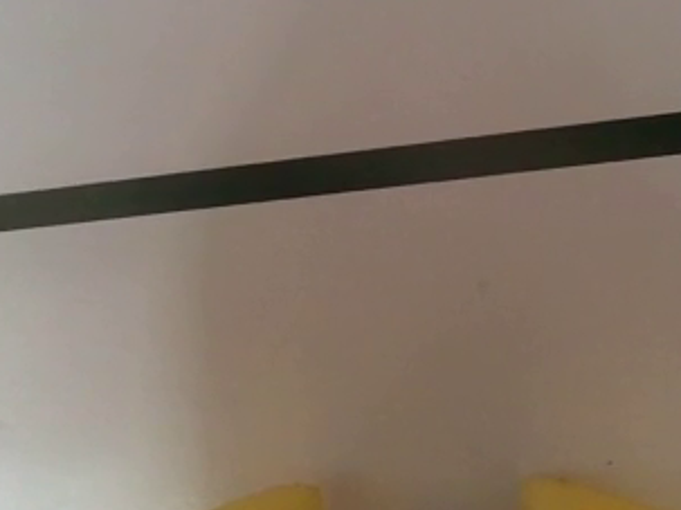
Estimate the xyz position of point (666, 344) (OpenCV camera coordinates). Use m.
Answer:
(0.032, 0.009, 0.086)

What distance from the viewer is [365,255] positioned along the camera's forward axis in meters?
0.090

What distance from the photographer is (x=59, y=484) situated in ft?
0.342

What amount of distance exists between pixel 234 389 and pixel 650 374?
0.043 meters

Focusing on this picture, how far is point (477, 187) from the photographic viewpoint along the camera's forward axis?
8.6cm

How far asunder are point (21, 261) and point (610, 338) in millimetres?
63

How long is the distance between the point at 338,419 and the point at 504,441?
1.8cm

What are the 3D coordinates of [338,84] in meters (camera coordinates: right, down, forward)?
(0.000, -0.017, 0.086)

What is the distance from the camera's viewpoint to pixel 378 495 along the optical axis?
0.317 feet

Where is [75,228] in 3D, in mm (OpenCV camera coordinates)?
(-28, -3, 96)

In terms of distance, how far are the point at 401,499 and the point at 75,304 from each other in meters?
0.041

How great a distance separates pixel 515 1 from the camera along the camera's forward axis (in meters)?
0.081

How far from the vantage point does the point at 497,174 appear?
0.085 metres

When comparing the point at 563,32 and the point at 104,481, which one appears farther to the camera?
the point at 104,481

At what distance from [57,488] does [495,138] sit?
0.063m

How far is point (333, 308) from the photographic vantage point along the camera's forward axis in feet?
0.303

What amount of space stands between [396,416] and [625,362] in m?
0.024

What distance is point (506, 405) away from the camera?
91 mm

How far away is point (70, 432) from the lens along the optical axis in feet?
0.335
